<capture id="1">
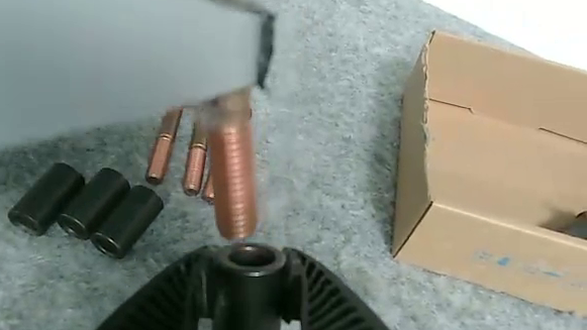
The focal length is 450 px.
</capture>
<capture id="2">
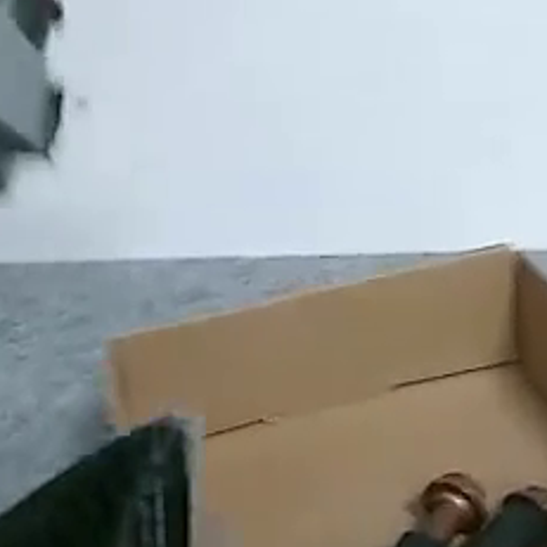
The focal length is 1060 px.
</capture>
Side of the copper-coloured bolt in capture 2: right.
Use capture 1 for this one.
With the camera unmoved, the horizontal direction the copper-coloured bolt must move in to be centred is right.
